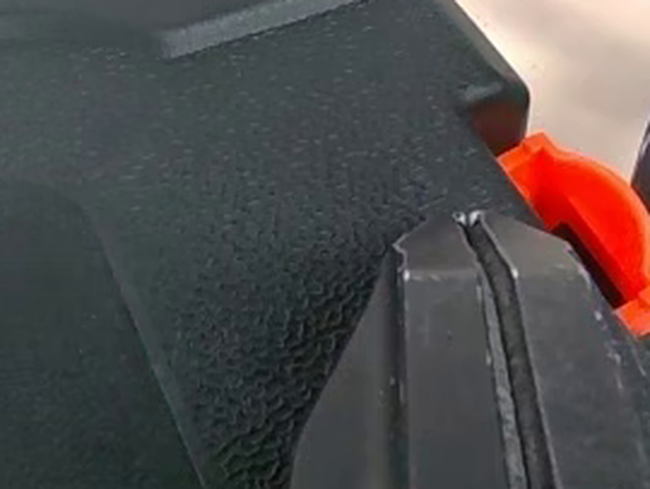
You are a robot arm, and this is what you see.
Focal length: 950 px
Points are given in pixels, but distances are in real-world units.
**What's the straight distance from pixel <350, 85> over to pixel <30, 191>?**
3.7 cm.

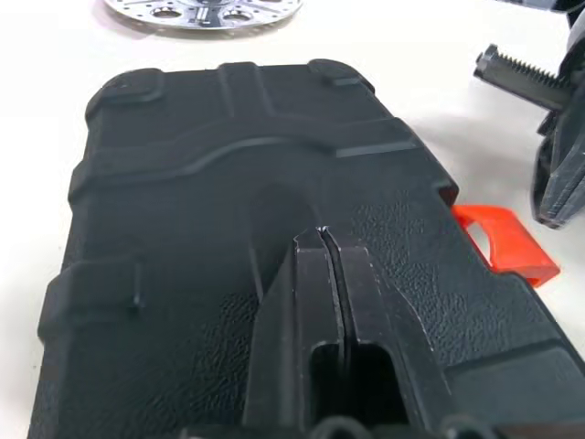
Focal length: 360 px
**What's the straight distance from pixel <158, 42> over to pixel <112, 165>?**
20.2 cm.

